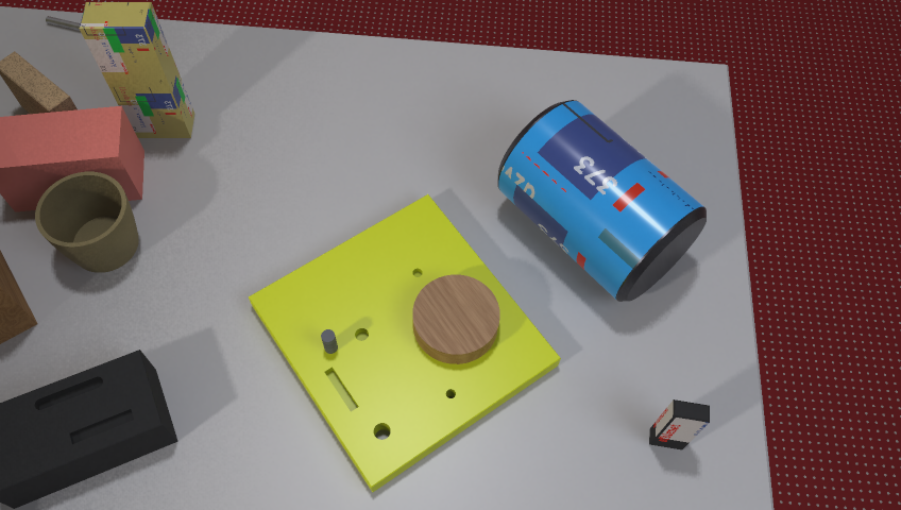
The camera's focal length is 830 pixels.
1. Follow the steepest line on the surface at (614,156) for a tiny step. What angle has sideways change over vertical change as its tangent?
80°
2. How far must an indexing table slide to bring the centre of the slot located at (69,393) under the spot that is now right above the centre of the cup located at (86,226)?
11.0 centimetres
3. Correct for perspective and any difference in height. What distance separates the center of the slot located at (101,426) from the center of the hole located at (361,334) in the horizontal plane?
14.6 centimetres
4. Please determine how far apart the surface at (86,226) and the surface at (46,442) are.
15.0 centimetres
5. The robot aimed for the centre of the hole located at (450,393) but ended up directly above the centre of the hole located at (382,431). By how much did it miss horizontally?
4.4 centimetres
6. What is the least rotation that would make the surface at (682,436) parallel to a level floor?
90°
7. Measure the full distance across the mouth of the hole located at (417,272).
0.6 centimetres
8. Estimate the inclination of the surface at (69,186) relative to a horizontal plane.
86°
